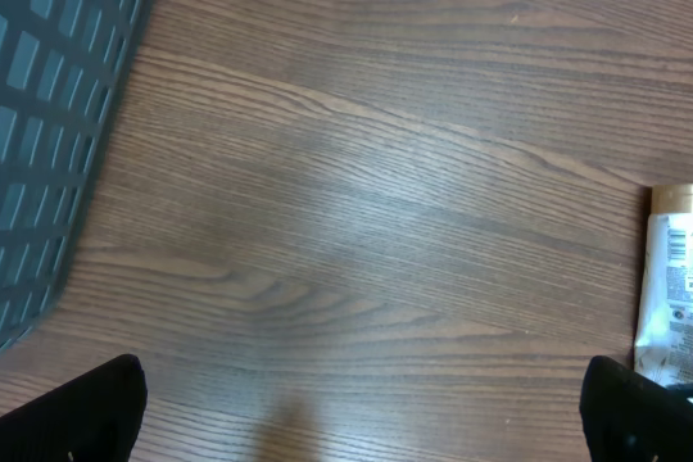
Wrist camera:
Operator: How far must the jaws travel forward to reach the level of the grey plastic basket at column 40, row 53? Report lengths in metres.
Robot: Close to 0.148m.
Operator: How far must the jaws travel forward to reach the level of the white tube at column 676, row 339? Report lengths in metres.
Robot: Close to 0.201m.
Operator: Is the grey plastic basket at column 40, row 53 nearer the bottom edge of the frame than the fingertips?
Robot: No.
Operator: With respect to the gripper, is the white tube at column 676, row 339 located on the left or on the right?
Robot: That's right.
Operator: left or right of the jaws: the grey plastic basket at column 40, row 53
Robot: From what I can see, left.
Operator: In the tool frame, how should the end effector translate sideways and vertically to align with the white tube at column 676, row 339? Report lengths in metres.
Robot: The gripper should go 0.269m right and 0.161m down.
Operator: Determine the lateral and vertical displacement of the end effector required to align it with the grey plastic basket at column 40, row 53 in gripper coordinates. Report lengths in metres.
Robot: Go 0.154m left and 0.062m up.
